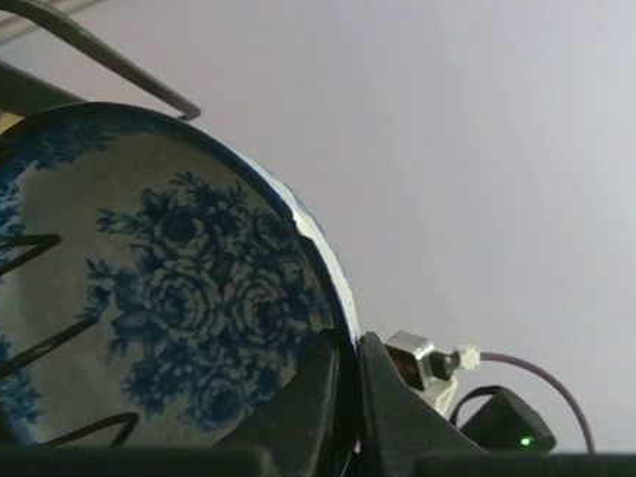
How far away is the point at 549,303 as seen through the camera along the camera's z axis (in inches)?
35.21

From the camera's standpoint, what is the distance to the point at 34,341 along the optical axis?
0.614 ft

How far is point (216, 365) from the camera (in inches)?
6.95

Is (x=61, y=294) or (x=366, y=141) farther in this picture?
(x=366, y=141)

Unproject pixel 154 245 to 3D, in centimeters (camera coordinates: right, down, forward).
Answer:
(-4.5, 0.2, 17.9)

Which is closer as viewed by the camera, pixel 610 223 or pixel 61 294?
pixel 61 294

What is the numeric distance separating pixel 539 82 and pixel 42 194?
799 millimetres

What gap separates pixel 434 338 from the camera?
0.903 metres

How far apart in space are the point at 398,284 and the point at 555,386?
11.00 inches

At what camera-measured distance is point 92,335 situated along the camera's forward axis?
18.7 cm

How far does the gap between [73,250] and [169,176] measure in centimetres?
3.8

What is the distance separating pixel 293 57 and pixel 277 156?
134 millimetres

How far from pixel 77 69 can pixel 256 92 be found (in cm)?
23.7

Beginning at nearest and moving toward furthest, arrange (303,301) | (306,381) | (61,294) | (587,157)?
(306,381), (303,301), (61,294), (587,157)

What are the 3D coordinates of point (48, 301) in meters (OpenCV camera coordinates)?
(-0.078, 0.018, 0.185)

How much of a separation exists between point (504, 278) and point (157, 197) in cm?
78.6

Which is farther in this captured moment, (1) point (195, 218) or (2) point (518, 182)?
(2) point (518, 182)

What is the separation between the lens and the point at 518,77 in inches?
33.46

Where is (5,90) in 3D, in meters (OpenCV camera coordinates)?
(-0.093, -0.044, 0.193)

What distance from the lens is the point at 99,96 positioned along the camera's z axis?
0.860 m

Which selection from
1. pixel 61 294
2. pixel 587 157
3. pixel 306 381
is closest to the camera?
pixel 306 381

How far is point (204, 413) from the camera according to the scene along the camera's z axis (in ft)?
0.581

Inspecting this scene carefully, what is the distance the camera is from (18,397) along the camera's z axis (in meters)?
0.183
